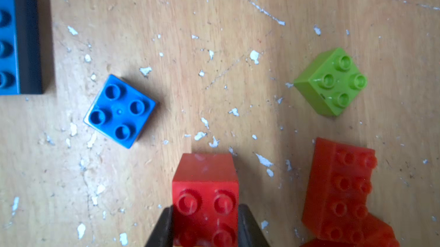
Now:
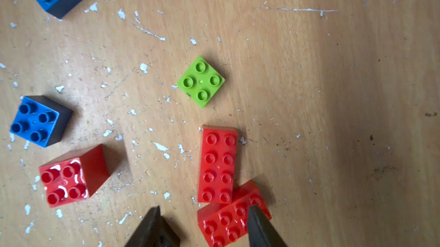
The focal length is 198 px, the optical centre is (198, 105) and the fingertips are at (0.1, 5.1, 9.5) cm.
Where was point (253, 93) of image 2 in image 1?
[379, 104]
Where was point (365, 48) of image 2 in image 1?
out of view
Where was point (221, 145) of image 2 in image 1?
[357, 168]
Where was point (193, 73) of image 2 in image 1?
[333, 69]
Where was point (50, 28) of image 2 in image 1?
out of view
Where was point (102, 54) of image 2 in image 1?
[205, 32]
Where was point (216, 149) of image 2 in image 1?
[350, 173]
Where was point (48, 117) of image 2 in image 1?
[143, 107]
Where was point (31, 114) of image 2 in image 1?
[118, 101]
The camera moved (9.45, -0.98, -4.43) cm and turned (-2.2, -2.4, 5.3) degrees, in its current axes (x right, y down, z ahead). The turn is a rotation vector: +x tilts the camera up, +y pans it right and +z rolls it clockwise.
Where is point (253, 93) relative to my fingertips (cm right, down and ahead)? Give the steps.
Same point in image 1: (379, 104)
Lens distortion: small
Without the rotation = (379, 104) rotated by (2.2, 2.4, -5.3) degrees = (394, 78)
Parallax in x = 394 - 253 = 141 px
Pixels from centre = 394 - 198 = 196 px
Depth = (focal length × move right - pixels from centre × move ahead) / parallax = (198 × 9.45 - 196 × (-4.43)) / 141 = (1871.1 - (-868.28)) / 141 = 2739.38 / 141 = 19.4 cm
Right of the camera = (x - centre x) × depth / focal length = (253 - 198) × 19.4 / 198 = 5.4 cm
Down from the camera = (y - centre y) × depth / focal length = (93 - 105) × 19.4 / 198 = -1.2 cm
Offset = (right, down, depth) - fingertips = (5.4, -1.2, 19.4) - (0.1, 5.1, 9.5) = (5.3, -6.3, 9.9) cm
Is that point where the fingertips would close? no
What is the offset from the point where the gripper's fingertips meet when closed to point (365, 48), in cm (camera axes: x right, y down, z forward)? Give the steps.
Same point in image 1: out of view, so can't triangulate
Depth ≈ 19.6 cm
Right of the camera ≈ 16.5 cm
Down from the camera ≈ -5.3 cm
Offset = (right, down, depth) - fingertips = (16.5, -5.3, 19.6) - (0.1, 5.1, 9.5) = (16.4, -10.4, 10.1) cm
Is that point where the fingertips would close? no
